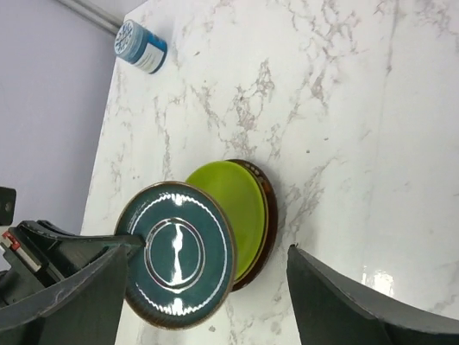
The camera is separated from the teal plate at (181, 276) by 328 millimetres.
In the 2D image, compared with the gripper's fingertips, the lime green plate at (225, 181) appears higher.
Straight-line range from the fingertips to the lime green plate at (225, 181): 261 millimetres.
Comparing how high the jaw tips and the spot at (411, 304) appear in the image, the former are higher.
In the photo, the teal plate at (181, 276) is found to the left of the gripper.
